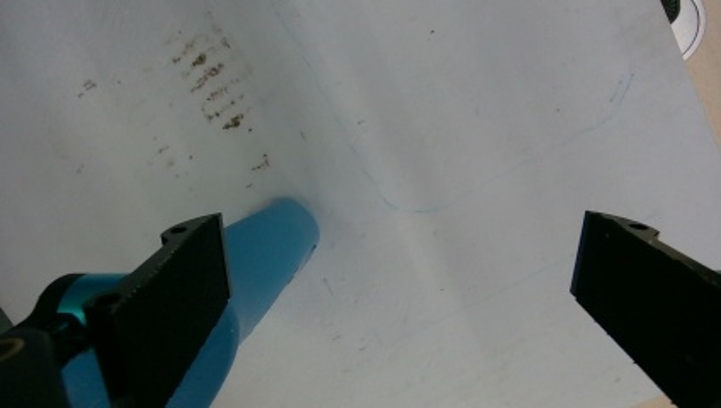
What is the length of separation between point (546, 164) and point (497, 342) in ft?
0.426

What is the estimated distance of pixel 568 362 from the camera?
26.3cm

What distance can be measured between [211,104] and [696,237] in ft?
1.095

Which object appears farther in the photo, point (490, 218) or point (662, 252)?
point (490, 218)

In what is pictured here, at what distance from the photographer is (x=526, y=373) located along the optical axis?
0.875 ft

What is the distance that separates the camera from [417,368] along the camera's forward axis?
0.272m

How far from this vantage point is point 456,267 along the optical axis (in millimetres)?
256

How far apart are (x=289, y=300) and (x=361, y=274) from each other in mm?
56

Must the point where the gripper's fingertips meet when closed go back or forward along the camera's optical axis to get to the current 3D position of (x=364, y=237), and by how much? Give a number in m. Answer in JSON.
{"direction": "forward", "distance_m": 0.145}

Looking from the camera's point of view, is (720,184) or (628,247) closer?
(628,247)

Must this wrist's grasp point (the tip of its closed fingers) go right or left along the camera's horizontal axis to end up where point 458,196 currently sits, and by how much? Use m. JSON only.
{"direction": "right", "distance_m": 0.057}

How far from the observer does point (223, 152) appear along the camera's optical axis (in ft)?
0.830

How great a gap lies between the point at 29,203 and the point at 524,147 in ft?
1.155

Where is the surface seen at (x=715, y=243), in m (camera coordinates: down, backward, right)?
(0.027, -0.242, 0.234)

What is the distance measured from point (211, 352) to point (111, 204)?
0.682ft

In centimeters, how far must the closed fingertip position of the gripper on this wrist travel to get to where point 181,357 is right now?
6.4

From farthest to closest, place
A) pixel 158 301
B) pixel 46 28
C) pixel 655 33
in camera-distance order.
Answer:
pixel 46 28 → pixel 655 33 → pixel 158 301

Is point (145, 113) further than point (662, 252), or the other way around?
point (145, 113)

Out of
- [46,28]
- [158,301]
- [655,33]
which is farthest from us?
[46,28]

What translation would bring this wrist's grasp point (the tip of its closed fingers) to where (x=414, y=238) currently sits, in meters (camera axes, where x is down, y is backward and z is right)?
(0.018, -0.143, 0.028)

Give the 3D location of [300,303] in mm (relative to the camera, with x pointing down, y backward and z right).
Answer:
(73, -269, -44)

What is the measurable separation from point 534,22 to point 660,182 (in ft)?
0.432

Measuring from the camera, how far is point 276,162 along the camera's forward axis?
0.826 feet

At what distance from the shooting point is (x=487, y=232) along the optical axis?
0.251 metres

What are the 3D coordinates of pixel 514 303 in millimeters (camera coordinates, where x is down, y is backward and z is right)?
(70, -258, 108)

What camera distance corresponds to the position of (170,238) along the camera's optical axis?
83 millimetres

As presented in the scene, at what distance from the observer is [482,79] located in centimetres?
23.4
